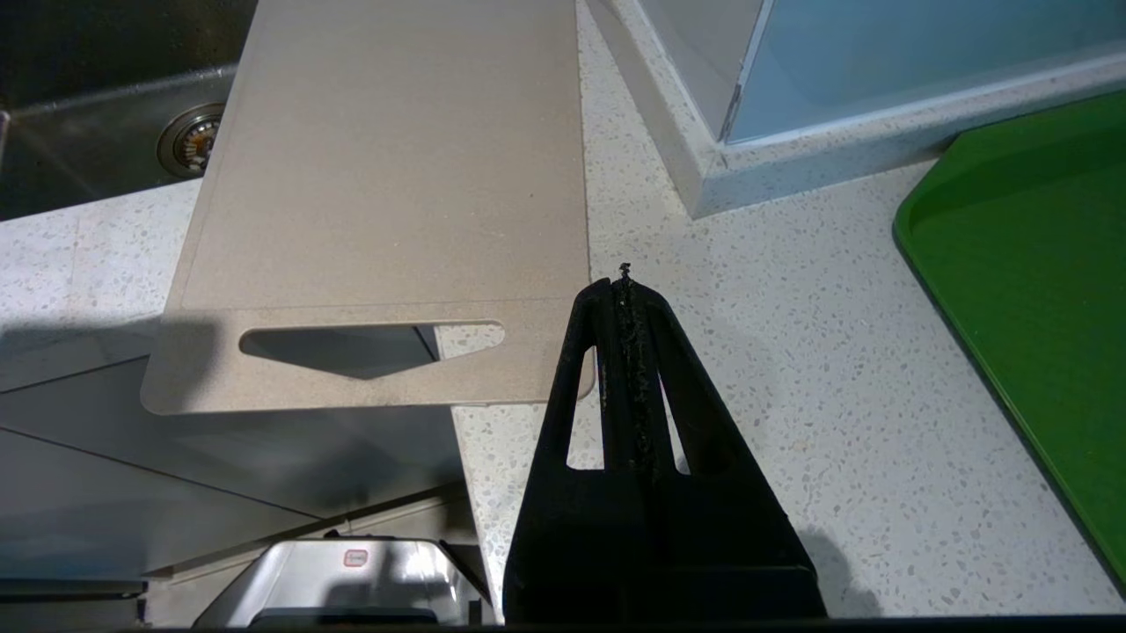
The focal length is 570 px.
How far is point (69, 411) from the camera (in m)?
0.439
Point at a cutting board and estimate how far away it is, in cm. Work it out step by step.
Pixel: (387, 175)
Endpoints: (194, 207), (586, 207)
Size in pixels = 586 − 194 = 392 px
Real size ≈ 26.4 cm
Distance from the camera = focal length × real size ÷ size in pixels = 570 × 26.4 ÷ 392 = 38.4 cm
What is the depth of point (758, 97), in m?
0.307
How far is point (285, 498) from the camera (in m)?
0.856
